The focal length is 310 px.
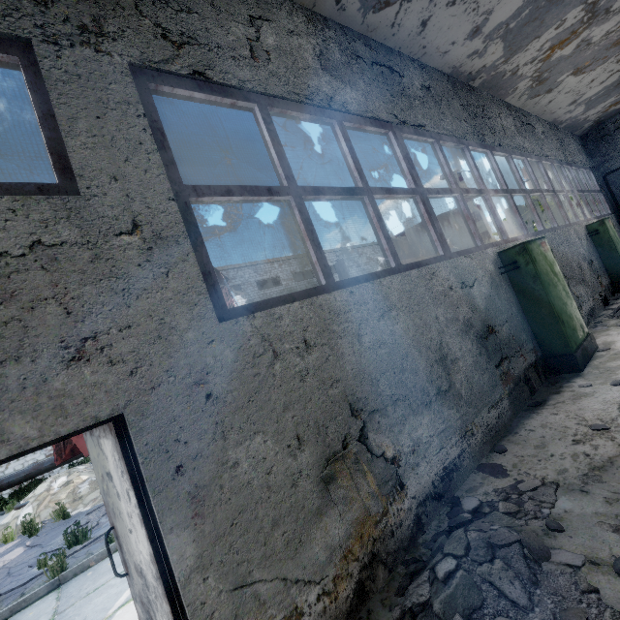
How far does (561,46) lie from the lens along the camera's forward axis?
797cm

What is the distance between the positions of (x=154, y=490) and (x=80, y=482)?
1117 cm

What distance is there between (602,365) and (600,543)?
4213mm

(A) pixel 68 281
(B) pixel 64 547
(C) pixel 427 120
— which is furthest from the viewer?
(B) pixel 64 547

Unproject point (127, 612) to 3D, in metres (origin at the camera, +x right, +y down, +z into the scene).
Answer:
(-2.22, 3.68, 3.77)

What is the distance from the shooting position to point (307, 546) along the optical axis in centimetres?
243

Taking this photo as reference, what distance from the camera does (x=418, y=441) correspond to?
3.42 meters

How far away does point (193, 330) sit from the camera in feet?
7.93

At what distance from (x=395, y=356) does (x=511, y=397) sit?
2.53 meters

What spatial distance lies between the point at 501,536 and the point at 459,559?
43cm

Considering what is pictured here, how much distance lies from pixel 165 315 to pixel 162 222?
786mm

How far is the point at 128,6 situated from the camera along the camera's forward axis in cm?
293

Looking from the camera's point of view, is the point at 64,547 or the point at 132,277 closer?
the point at 132,277

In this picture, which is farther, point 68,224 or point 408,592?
point 408,592

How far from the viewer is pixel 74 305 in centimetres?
204

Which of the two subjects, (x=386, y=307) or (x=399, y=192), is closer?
(x=386, y=307)

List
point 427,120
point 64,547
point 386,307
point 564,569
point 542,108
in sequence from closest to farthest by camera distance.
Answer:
1. point 564,569
2. point 386,307
3. point 427,120
4. point 64,547
5. point 542,108

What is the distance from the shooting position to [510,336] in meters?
5.33

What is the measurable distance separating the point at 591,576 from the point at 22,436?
3.75 m

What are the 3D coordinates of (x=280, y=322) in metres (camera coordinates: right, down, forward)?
(-0.27, 0.11, 2.88)

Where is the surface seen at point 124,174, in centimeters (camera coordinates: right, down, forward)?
(-148, -107, 246)

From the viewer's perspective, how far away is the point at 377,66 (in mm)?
5441

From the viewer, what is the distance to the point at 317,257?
11.2ft
